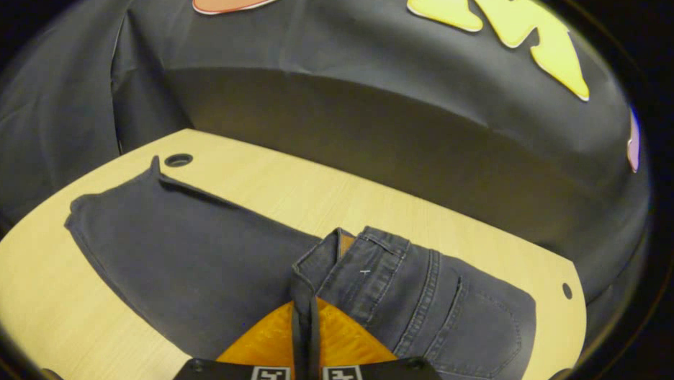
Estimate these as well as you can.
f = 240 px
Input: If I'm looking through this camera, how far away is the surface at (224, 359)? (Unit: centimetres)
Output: roughly 6.2 cm
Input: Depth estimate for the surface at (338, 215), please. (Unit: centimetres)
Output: roughly 32.1 cm
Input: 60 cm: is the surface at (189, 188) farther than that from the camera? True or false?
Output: false
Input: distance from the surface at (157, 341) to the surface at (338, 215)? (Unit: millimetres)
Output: roughly 279 mm
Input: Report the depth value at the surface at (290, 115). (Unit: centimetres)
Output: roughly 36.4 cm
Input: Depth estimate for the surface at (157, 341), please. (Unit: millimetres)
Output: roughly 101 mm
